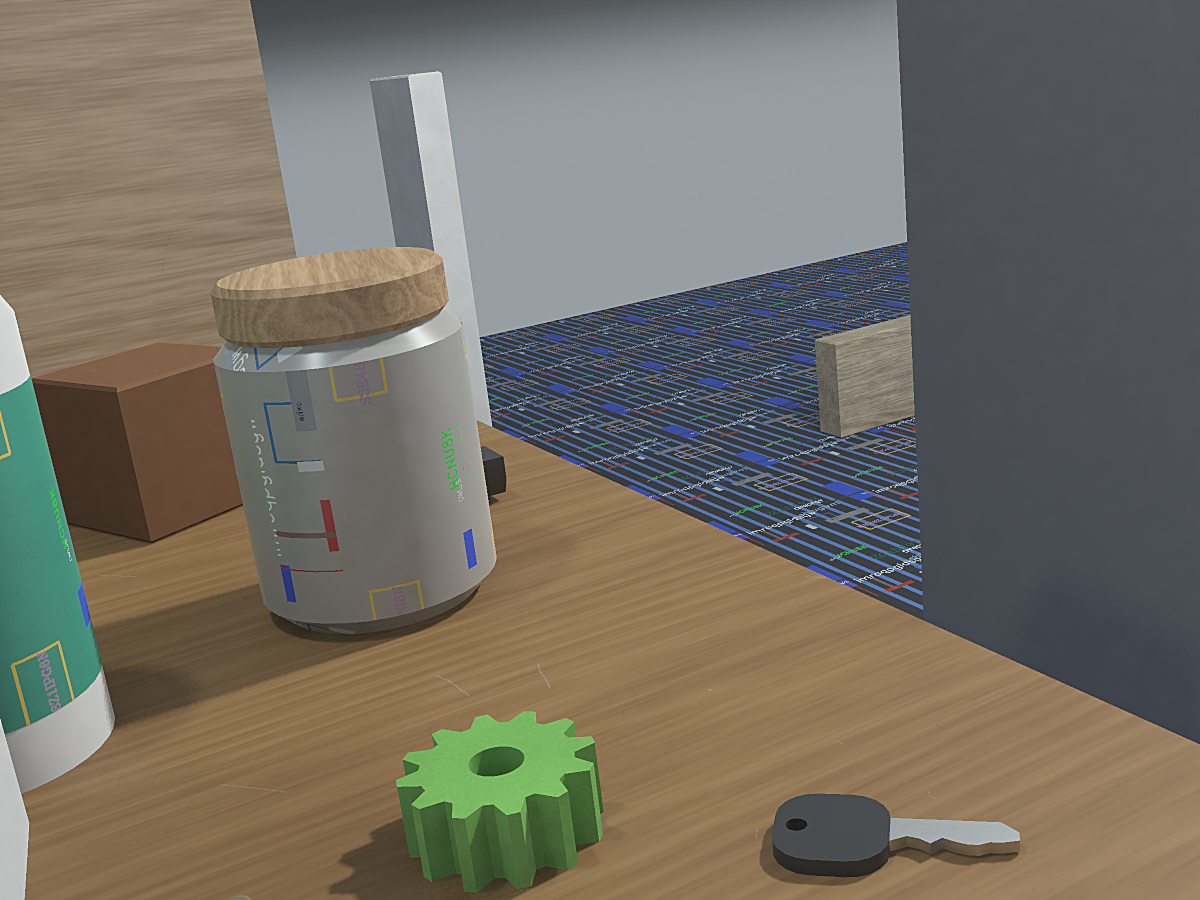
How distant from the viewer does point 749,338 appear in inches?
175.46

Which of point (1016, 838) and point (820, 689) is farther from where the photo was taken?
point (820, 689)

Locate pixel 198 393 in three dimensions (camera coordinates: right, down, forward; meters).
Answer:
(-0.139, -0.020, 0.455)

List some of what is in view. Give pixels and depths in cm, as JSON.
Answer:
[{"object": "gear", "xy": [505, 808], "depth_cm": 23.7}, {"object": "jar", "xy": [354, 438], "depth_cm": 33.4}]

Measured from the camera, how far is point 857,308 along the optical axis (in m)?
4.715

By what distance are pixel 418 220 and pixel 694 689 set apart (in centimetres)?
230.5

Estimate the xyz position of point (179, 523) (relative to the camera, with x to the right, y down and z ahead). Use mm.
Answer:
(-145, 25, 453)

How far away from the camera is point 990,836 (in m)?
0.234

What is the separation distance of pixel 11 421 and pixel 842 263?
5.495m

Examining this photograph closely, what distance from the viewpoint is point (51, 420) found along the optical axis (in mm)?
460

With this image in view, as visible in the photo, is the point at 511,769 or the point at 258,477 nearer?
the point at 511,769

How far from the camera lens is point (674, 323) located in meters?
4.823

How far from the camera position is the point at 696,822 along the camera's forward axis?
0.253 metres

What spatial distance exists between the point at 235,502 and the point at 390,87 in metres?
2.149

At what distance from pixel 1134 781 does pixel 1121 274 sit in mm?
1158

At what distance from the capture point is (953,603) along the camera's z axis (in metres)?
1.647

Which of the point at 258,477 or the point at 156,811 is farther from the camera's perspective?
the point at 258,477

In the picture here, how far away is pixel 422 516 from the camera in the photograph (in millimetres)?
346
